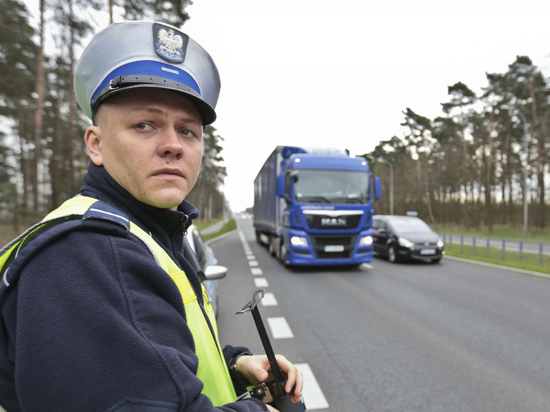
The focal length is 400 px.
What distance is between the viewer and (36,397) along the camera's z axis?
778 mm

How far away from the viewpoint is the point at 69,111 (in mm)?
19053

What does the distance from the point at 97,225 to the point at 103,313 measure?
0.65ft

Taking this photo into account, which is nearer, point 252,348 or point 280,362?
point 280,362

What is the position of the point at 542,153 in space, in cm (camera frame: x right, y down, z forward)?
(2038, -398, 2973)

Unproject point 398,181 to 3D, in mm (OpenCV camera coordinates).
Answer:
(15911, -3179, 50902)

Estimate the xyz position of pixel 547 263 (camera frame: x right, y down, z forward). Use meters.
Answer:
(9.16, 1.94, 13.09)

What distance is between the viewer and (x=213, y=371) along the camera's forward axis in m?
1.02

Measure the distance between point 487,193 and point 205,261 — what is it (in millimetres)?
33305

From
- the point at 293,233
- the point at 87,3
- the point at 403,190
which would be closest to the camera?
the point at 293,233

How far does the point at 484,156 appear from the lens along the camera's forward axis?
111 ft

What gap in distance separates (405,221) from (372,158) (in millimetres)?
42318

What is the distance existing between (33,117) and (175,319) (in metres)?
17.2

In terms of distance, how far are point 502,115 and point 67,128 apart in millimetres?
30616

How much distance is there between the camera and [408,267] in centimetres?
1249

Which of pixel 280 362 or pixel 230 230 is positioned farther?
pixel 230 230

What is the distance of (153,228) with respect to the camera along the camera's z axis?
1155 mm

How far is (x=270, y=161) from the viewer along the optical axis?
50.2 feet

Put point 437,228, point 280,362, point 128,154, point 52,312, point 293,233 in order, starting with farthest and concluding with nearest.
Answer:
point 437,228
point 293,233
point 280,362
point 128,154
point 52,312

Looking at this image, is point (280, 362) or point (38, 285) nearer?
point (38, 285)

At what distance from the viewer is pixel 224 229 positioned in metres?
38.1

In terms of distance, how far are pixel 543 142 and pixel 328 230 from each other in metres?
26.8

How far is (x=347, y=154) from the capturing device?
13202 mm
